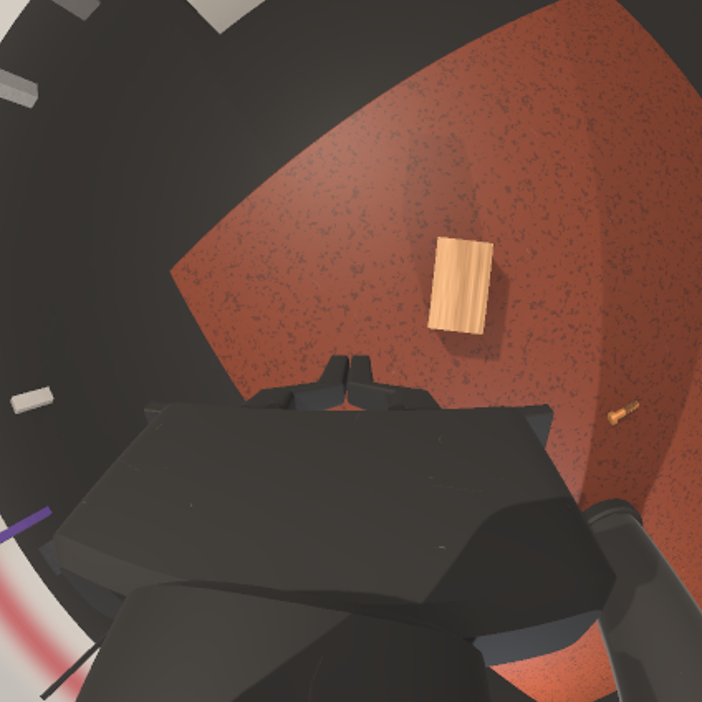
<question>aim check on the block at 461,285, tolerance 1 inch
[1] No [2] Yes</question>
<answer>1</answer>
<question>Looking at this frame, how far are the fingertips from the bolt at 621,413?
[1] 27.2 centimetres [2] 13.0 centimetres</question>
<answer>1</answer>
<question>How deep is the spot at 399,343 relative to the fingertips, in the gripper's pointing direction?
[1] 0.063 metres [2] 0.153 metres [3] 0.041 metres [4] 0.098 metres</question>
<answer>2</answer>
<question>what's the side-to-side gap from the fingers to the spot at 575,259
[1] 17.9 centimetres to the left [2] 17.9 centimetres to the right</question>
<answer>2</answer>
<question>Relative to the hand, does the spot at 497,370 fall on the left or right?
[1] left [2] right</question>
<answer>2</answer>
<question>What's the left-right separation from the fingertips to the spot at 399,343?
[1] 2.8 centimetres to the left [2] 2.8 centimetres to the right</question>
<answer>2</answer>
